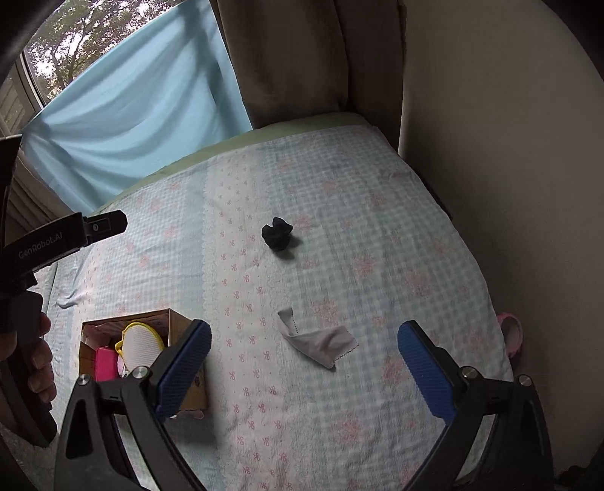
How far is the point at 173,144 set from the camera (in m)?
0.881

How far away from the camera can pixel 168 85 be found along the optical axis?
0.634m

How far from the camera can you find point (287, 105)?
27.24 inches

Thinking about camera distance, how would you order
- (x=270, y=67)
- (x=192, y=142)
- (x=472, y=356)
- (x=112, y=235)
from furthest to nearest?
(x=192, y=142) > (x=270, y=67) > (x=472, y=356) > (x=112, y=235)

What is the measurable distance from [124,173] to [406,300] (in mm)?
1346

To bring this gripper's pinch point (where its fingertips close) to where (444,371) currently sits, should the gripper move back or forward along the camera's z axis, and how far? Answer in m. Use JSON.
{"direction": "back", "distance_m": 0.062}

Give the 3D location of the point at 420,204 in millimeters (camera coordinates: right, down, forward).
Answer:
(255, -118, 448)

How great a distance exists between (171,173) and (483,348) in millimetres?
993

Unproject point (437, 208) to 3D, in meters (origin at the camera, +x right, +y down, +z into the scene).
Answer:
(0.288, -0.107, 0.428)

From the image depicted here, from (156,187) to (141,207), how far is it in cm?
9.0

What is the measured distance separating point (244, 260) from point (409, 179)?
16.85 inches

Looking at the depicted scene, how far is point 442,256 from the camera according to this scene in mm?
385

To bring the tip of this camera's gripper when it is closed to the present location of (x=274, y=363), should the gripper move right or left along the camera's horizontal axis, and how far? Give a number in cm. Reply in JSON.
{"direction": "left", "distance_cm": 4.8}

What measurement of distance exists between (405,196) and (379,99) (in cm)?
46.9

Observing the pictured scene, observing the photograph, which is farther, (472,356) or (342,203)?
(342,203)

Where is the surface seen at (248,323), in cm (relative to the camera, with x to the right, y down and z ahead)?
(-9.7, 11.8, 40.1)

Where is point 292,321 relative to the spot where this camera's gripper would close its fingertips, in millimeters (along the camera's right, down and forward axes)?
(-18, 71, 261)

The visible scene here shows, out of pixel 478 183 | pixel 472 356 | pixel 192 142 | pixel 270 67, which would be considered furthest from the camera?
pixel 192 142

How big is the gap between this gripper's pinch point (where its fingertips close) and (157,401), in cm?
8.9

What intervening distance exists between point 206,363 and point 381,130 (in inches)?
36.86

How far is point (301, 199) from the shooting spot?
0.519 metres

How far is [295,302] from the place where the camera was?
0.406 m

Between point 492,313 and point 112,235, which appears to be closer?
point 112,235

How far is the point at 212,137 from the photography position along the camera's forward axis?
92.7 cm

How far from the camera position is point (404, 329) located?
0.351 feet

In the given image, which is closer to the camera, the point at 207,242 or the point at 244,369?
the point at 244,369

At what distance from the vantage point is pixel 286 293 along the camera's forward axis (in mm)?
418
